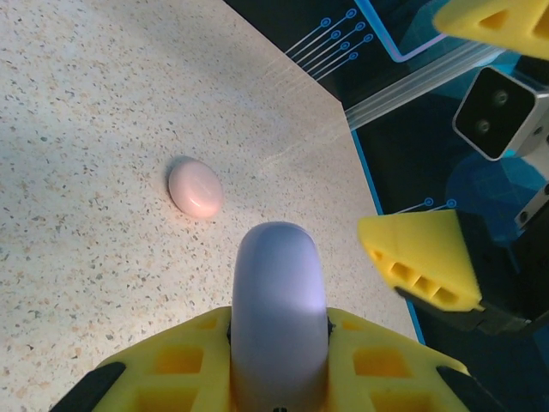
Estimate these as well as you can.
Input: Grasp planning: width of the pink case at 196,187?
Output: 0.049 m.
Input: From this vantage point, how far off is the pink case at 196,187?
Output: 0.261 m.
